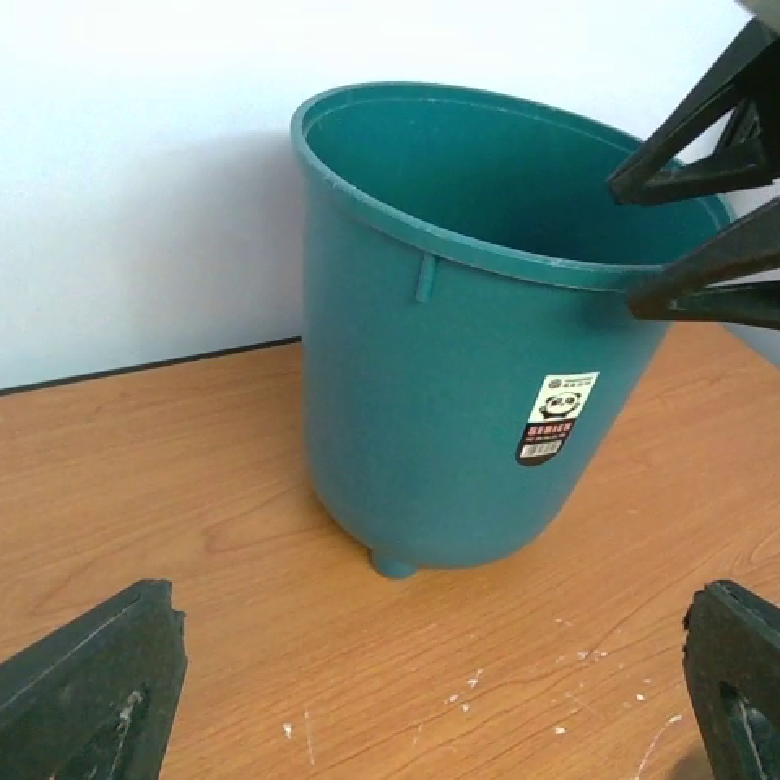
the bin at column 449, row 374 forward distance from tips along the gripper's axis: 214 mm
